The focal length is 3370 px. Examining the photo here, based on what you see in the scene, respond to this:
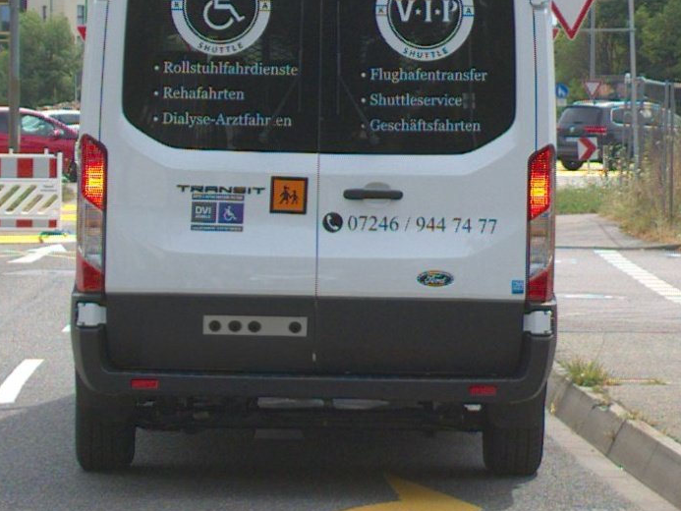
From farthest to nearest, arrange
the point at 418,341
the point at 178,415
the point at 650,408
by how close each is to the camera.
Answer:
the point at 650,408, the point at 178,415, the point at 418,341

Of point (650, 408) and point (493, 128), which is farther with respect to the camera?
point (650, 408)

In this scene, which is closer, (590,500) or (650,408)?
(590,500)

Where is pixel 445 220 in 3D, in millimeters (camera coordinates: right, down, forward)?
(409, -133, 13065)

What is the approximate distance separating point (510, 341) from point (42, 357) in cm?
773

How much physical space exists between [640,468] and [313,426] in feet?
5.45

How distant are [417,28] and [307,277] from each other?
1.05 metres

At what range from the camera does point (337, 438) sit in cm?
1415

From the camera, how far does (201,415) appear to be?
14096mm

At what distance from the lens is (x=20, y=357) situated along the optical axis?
2040cm

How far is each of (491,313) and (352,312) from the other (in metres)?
0.54

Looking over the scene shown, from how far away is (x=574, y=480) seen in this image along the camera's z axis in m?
14.4

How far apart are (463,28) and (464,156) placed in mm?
524

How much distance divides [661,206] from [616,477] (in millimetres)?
28047

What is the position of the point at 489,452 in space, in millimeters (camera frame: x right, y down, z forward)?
(570, 749, 12879)

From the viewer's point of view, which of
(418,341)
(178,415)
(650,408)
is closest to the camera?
(418,341)

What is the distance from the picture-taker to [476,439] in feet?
46.5

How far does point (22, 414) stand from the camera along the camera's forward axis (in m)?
16.9

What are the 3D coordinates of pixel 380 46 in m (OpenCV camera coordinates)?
(0.16, -0.81, 13.08)

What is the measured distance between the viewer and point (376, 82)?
13018 mm

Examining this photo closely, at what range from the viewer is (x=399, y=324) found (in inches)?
512

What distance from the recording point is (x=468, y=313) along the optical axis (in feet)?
42.7

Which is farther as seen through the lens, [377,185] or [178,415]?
[178,415]
